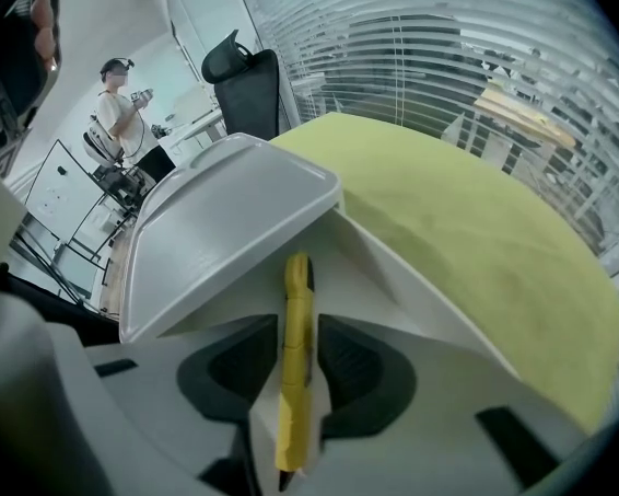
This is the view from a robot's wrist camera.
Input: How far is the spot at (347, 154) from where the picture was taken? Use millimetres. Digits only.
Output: 247
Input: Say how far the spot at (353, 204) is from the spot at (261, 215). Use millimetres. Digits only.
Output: 127
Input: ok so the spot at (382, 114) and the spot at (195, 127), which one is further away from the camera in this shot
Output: spot at (195, 127)
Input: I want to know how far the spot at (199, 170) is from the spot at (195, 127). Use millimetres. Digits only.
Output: 1041
